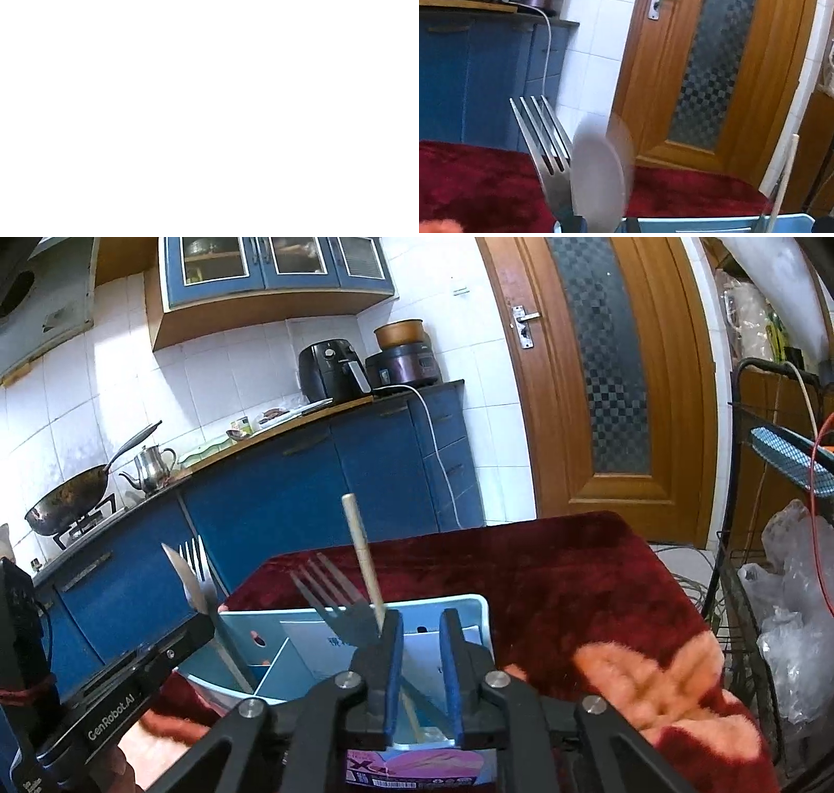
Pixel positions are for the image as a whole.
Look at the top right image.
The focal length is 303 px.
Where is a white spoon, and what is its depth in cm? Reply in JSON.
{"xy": [598, 175], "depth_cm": 11.8}
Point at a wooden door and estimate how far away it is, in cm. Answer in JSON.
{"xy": [717, 33], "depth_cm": 124.5}
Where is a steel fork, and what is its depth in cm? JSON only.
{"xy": [545, 150], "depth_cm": 13.5}
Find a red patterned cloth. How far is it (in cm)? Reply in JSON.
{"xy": [443, 204], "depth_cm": 27.0}
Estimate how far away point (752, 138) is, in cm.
137.5
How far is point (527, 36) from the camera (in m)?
1.044
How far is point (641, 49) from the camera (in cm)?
131.0
